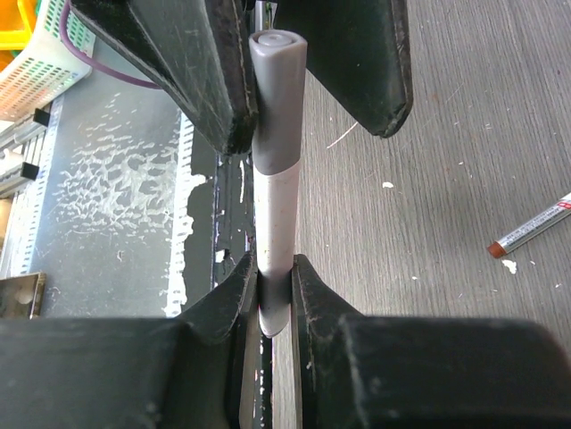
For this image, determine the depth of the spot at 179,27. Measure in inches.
3.0in
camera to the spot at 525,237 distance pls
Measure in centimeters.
22.8cm
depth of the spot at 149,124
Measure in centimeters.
49.8cm
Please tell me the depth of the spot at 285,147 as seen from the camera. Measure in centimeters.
8.6cm
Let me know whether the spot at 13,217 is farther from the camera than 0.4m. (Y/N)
Y
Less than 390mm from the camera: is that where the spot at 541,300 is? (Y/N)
Y
